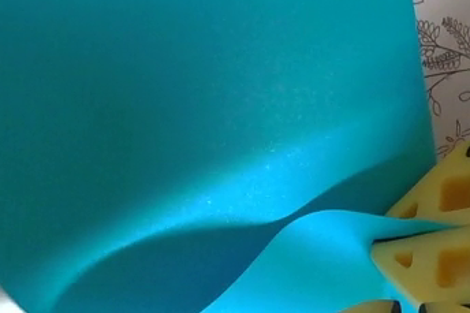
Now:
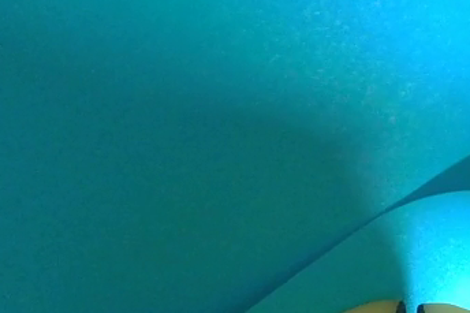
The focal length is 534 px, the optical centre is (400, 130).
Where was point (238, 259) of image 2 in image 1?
[170, 266]
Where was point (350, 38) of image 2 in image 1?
[231, 123]
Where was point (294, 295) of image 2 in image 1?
[210, 289]
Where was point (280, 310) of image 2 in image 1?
[201, 300]
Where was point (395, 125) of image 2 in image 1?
[270, 173]
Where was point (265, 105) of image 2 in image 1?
[179, 168]
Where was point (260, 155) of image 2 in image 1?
[179, 199]
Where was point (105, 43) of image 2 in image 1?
[80, 142]
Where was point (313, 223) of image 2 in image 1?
[219, 240]
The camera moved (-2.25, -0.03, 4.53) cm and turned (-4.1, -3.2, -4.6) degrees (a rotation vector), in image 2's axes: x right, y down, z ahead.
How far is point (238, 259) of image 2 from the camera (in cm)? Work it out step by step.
Match in image 1: (170, 266)
Lens distortion: small
With the camera's turn undone = (170, 266) rotated by (4.1, 3.2, 4.6) degrees = (199, 207)
Disparity in y = 207 - 259 = -52 px
Pixels from centre = 207 - 130 = 77 px
Depth = (focal length * move down - pixels from centre * move ahead) / disparity = (534 * (-0.03) - 77 * 4.53) / (-52) = (-16.02 - 348.81) / (-52) = -364.83 / (-52) = 7.0 cm
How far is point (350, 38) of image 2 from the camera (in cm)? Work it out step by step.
Match in image 1: (231, 123)
Lens distortion: small
With the camera's turn undone = (231, 123) rotated by (4.1, 3.2, 4.6) degrees = (265, 73)
Disparity in x = 265 - 350 = -85 px
Pixels from centre = 265 - 400 = -135 px
Depth = (focal length * move right - pixels from centre * move ahead) / disparity = (534 * (-2.25) - (-135) * 4.53) / (-85) = (-1201.5 - (-611.55)) / (-85) = -589.95 / (-85) = 6.9 cm
